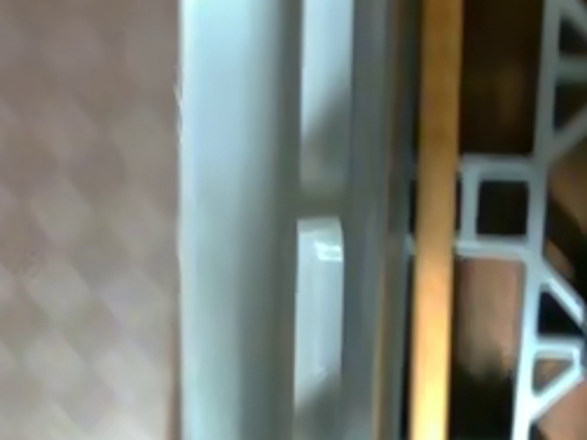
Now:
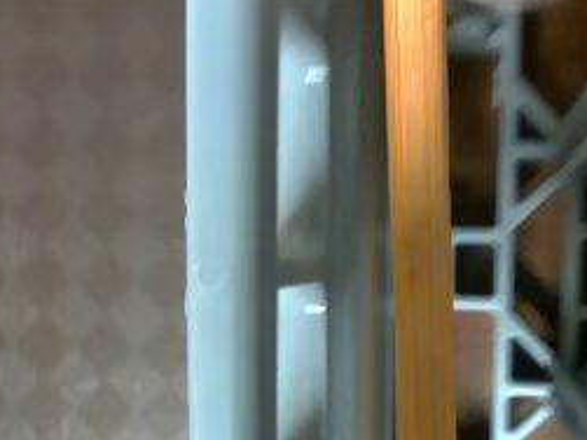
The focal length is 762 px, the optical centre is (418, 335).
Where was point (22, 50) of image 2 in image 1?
out of view
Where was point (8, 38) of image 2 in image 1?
out of view
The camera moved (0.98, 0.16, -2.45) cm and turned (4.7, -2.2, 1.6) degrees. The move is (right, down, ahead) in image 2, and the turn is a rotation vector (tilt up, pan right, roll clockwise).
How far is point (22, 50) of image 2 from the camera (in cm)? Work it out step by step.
Same point in image 1: out of view, so can't triangulate
Depth ≈ 19.7 cm
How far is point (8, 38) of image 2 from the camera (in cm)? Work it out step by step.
Same point in image 1: out of view, so can't triangulate
Depth ≈ 19.7 cm
